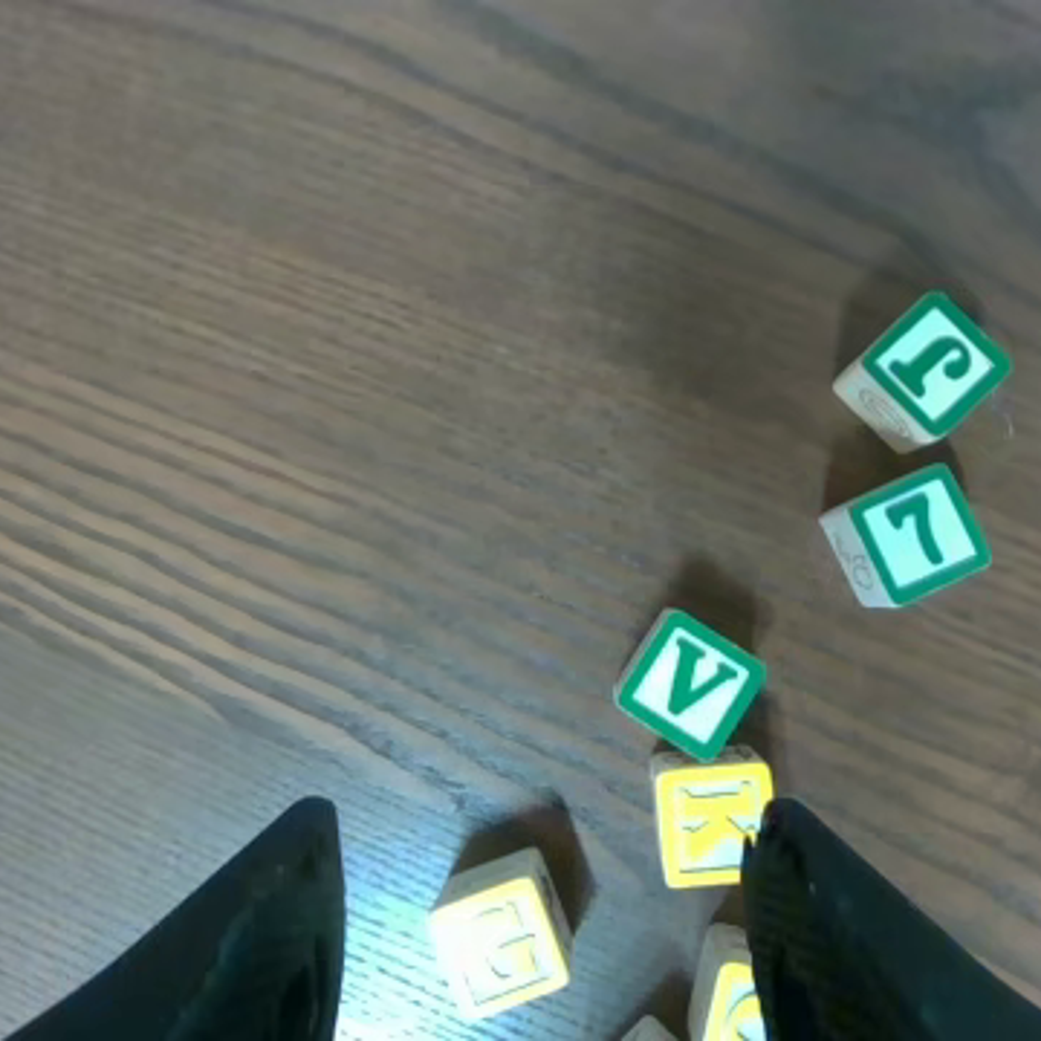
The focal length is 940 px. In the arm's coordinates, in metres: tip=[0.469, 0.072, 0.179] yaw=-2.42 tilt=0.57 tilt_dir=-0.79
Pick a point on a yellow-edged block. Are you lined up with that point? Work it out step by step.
Yellow-edged block: pixel (712, 796)
Spot straight below the gripper: (556, 706)
Offset right in the picture ≈ 0.042 m
Offset up in the picture ≈ -0.021 m
Picture right, in the arm's axes = (cos(yaw), sin(yaw)) = (cos(-2.42), sin(-2.42)) = (-0.751, -0.661)
Picture up, in the arm's axes = (-sin(yaw), cos(yaw)) = (0.661, -0.751)
Move = offset right · picture right + offset up · picture up = 0.042 · (-0.751, -0.661) + (-0.021) · (0.661, -0.751) = (-0.045, -0.012) m
Target = tip + move = (0.469, 0.072) + (-0.045, -0.012) = (0.424, 0.060) m
Distance to move = √((-0.045)² + (-0.012)²) = 0.047 m
Lined up (within 0.02 m)? 0.047 ≥ 0.02, so no
